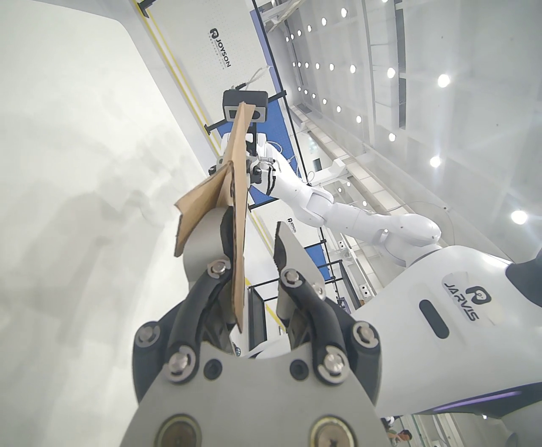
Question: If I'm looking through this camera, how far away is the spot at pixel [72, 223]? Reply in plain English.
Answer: I'd estimate 20 cm.

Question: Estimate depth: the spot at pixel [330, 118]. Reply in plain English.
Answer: Around 613 cm.

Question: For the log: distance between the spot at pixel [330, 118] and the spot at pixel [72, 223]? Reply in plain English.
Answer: That's roughly 722 cm.

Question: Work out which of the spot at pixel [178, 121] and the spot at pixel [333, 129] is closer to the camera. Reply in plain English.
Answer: It looks like the spot at pixel [178, 121] is nearer.

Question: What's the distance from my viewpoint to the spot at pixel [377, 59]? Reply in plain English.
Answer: 407 cm or so.

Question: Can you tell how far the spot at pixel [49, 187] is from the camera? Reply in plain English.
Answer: 19 cm.

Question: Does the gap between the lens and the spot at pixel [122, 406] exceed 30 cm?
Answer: No.

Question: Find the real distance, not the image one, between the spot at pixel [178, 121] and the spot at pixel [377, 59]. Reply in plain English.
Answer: roughly 466 cm

